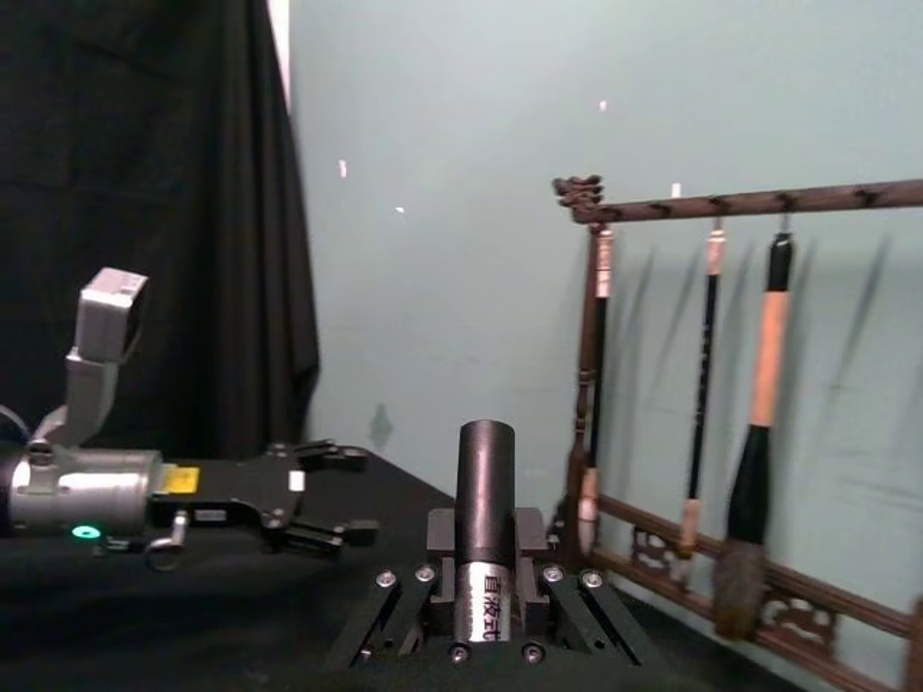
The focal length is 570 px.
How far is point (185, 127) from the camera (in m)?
0.915
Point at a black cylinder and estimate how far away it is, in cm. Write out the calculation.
Position in the image: (485, 490)
Edges: (484, 420), (484, 561)
Size in the image = 561 - 420 = 141 px
Physical size ~ 4.0 cm
Distance from the camera = focal length * physical size / size in the image = 570 * 4.0 / 141 = 16.2 cm
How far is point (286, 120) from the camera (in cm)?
100.9
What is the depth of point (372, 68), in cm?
83.4
